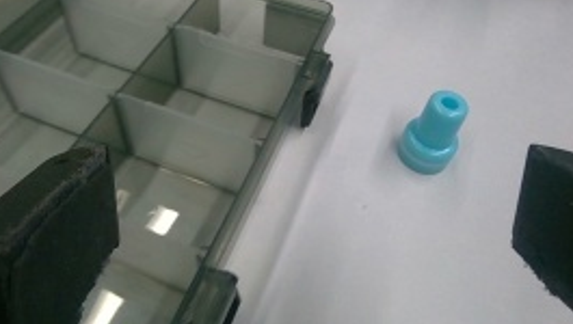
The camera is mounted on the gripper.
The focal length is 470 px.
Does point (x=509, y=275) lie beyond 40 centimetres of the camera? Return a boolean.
False
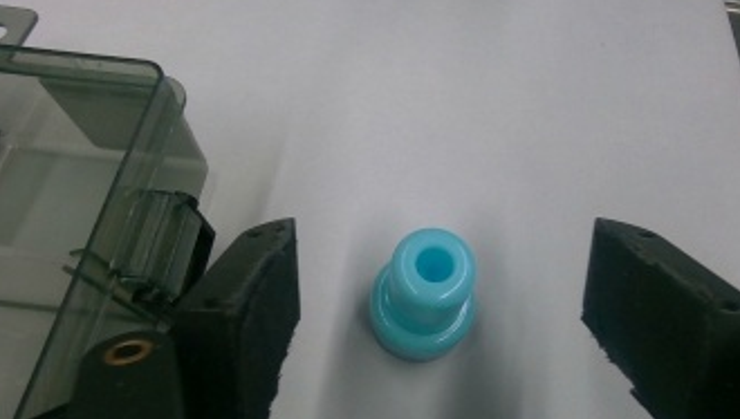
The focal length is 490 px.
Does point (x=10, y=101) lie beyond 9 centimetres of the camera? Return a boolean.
True
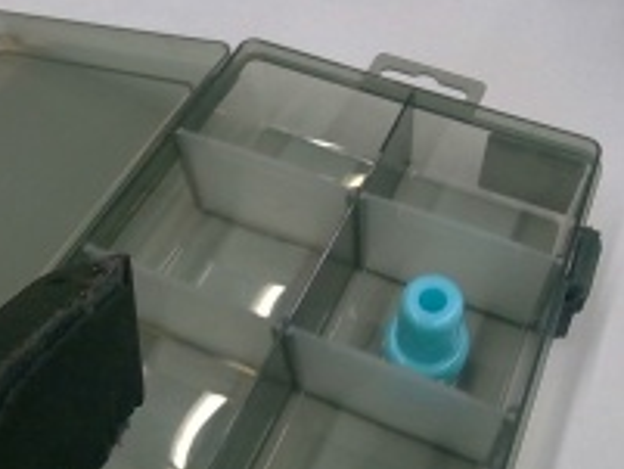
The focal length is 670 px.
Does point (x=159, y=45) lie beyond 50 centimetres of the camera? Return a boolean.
False
